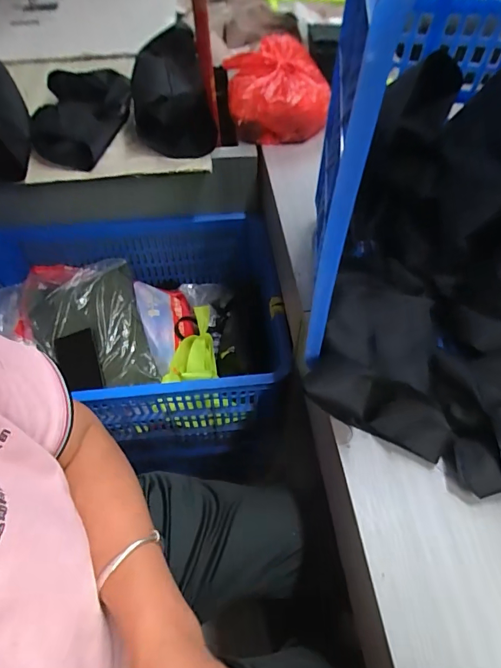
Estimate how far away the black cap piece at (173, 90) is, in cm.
78.3
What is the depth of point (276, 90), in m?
0.800
